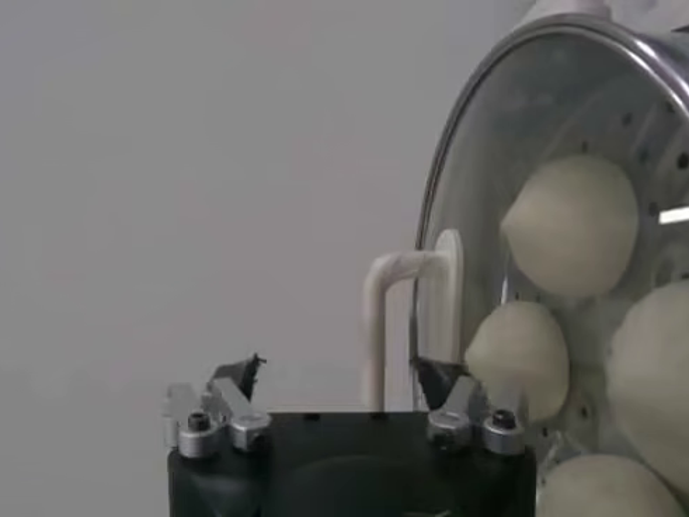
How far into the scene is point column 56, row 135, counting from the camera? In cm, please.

51.5cm

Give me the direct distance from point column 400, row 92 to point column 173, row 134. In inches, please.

11.3in

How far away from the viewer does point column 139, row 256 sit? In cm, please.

51.6cm

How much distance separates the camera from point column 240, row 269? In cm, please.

53.4cm

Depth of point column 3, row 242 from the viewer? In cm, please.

49.3cm

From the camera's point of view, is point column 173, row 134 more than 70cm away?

No

